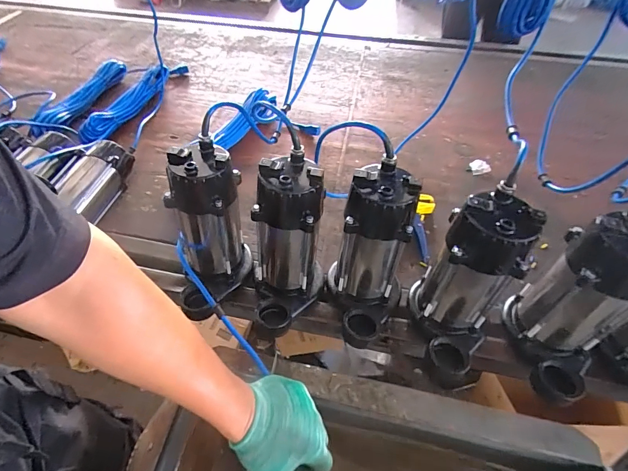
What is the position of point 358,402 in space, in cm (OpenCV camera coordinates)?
(6.0, 23.2, 50.9)

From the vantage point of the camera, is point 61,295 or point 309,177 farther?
point 309,177

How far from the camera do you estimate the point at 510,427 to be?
493mm

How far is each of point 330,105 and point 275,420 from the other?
812 mm

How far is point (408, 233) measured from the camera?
0.469 meters

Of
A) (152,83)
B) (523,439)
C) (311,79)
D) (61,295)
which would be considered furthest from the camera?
(311,79)

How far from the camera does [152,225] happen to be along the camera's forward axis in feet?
2.285

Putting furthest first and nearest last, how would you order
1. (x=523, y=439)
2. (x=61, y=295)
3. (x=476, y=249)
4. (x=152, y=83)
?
(x=152, y=83), (x=523, y=439), (x=476, y=249), (x=61, y=295)

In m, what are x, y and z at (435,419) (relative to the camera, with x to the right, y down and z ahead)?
(0.160, 0.245, 0.498)

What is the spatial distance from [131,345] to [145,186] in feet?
1.835

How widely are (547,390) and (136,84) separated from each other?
3.674 feet

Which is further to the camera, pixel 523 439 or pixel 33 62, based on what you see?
pixel 33 62

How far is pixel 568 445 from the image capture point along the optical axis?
1.590 ft

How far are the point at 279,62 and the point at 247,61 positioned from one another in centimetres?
11.2

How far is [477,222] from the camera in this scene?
0.441 m

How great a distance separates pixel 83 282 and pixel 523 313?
0.587 m

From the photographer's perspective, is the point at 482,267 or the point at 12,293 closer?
the point at 12,293

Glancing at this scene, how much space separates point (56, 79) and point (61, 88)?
0.132 feet

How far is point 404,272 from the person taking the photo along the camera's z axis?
66.7cm

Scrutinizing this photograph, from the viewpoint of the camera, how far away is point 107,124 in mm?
828

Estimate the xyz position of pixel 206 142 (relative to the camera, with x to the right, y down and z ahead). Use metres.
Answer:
(-0.147, -0.127, 0.482)

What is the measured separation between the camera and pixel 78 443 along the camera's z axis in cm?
47.6

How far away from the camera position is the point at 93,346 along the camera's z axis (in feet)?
0.937
